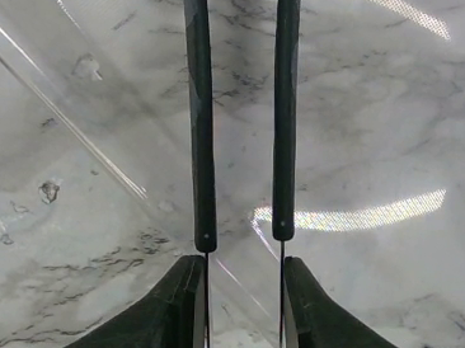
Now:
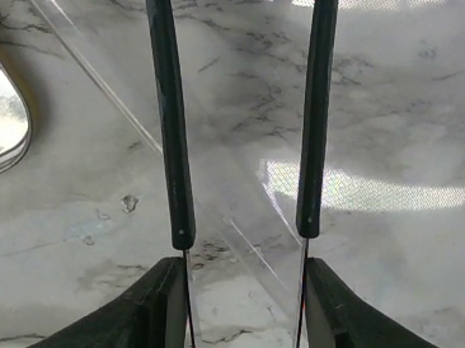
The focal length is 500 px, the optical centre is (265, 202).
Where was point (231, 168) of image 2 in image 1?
[163, 143]
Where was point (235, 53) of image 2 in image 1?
[154, 6]
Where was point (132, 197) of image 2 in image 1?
[52, 184]
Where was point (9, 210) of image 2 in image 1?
out of view
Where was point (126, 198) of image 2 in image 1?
[45, 186]
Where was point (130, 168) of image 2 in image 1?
[45, 149]
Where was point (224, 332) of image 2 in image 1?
hidden
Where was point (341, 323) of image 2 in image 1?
on the gripper
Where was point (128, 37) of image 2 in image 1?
out of view
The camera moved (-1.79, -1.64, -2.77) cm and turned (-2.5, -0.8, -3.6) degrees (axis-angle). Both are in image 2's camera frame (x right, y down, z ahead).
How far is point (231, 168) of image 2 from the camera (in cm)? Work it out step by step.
Match in image 1: (163, 143)
Lens distortion: small
Without the rotation = (163, 143) rotated by (2.5, 0.8, 3.6) degrees = (174, 115)
Disparity in x = 174 - 231 = -57 px
Pixels from centre = 174 - 265 = -91 px
Depth = (focal length * move right - pixels from centre * move ahead) / disparity = (500 * (-1.79) - (-91) * (-2.77)) / (-57) = (-895 - 252.07) / (-57) = -1147.07 / (-57) = 20.1 cm
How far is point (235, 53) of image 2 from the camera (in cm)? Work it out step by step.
Match in image 1: (154, 6)
Lens distortion: small
Without the rotation = (154, 6) rotated by (2.5, 0.8, 3.6) degrees = (173, -26)
Disparity in y = -26 - 53 = -79 px
Pixels from centre = -26 - 202 = -228 px
Depth = (focal length * move down - pixels from centre * move ahead) / disparity = (500 * (-1.64) - (-228) * (-2.77)) / (-79) = (-820 - 631.56) / (-79) = -1451.56 / (-79) = 18.4 cm
